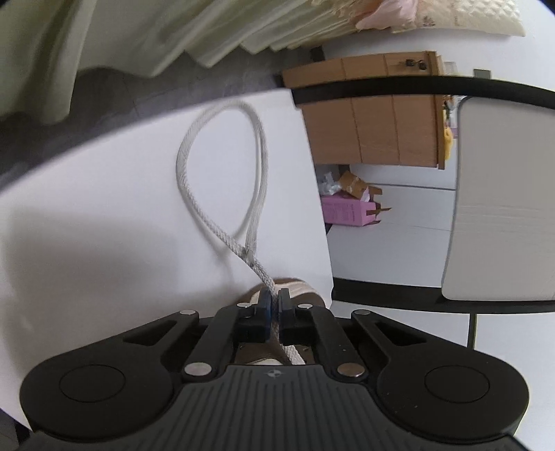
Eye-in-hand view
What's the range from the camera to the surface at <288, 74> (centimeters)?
Approx. 80.8 cm
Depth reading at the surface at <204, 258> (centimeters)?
Approx. 18.1 cm
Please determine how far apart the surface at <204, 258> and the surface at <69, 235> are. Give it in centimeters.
Approx. 9.8 cm
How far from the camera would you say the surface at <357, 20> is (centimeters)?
Approx. 49.1 cm
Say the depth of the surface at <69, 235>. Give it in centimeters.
Approx. 10.0 cm
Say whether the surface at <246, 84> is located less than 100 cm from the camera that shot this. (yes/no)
Yes
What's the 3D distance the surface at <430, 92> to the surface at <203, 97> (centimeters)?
Approx. 60.1 cm
